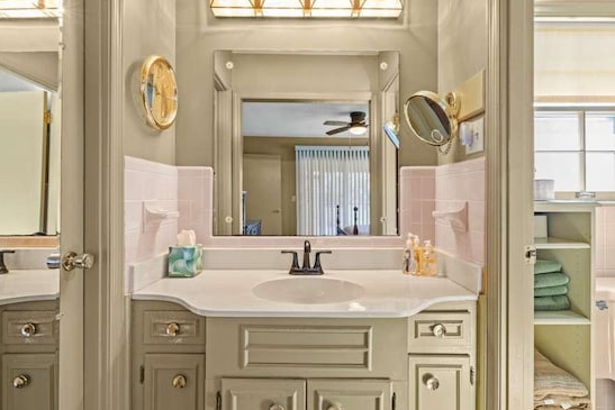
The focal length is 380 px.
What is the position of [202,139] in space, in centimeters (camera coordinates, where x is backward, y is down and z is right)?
(-196, -34, -54)

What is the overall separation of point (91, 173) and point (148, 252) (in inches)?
16.6

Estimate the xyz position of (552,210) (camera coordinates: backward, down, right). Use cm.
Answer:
(-163, 2, 106)

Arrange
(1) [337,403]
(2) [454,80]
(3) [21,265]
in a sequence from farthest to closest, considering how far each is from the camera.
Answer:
(2) [454,80] → (1) [337,403] → (3) [21,265]

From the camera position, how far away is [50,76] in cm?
120

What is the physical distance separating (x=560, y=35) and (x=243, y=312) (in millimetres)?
2209

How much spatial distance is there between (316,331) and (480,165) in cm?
86

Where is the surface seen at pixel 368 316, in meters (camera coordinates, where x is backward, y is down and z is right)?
(-1.27, 0.37, 0.20)

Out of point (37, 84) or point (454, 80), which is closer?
point (37, 84)

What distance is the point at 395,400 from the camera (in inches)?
52.2

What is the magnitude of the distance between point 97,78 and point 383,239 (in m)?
1.43

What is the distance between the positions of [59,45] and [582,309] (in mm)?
2256

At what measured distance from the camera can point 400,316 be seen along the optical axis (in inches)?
49.8

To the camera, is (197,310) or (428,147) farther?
(428,147)

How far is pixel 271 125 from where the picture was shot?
6.42 ft

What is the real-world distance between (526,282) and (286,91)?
1377mm

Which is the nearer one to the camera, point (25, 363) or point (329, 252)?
point (25, 363)

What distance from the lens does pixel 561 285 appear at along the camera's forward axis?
5.53 feet

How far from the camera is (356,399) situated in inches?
51.6

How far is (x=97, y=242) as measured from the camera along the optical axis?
136 cm

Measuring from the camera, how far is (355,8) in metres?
1.91

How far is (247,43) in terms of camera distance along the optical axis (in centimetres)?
195

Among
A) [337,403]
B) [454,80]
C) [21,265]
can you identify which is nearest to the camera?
[21,265]
